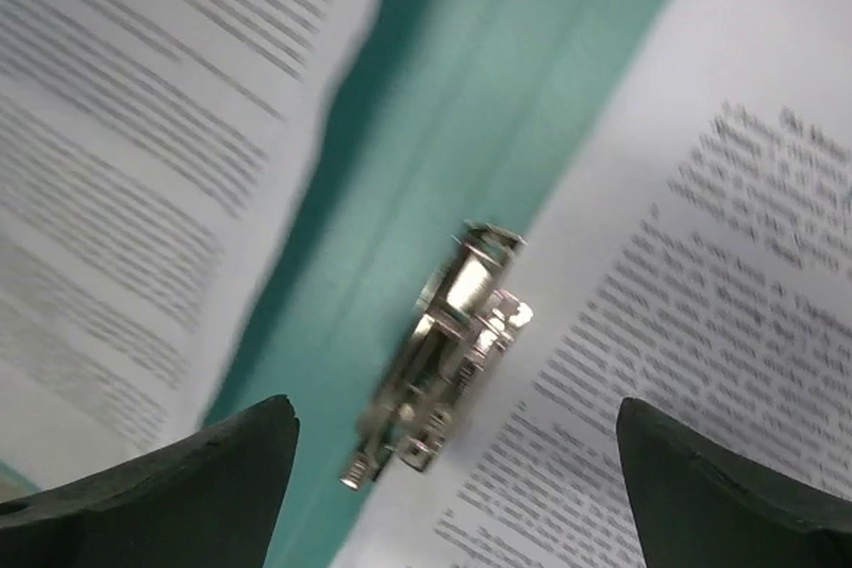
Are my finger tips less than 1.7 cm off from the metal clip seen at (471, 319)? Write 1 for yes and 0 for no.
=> 0
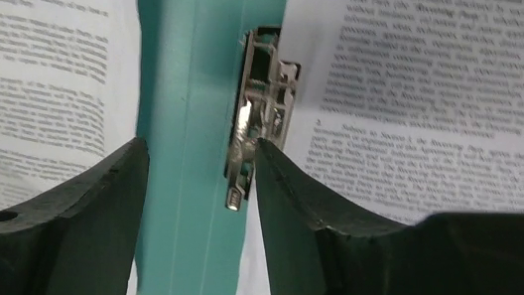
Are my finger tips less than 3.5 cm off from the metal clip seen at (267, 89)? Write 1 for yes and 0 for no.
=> 0
